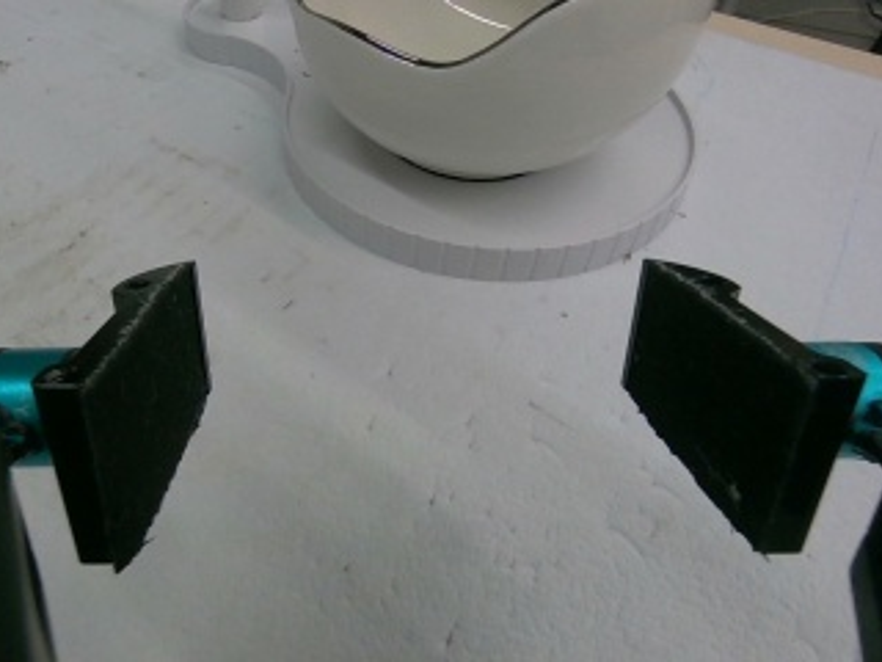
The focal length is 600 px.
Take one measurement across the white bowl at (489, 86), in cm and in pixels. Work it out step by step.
True size ~ 10.8 cm
Edges: (323, 89), (668, 89)
Apparent size = 668 - 323 = 345 px
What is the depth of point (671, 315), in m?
0.097
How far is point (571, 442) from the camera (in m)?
0.168
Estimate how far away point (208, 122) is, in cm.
26.5
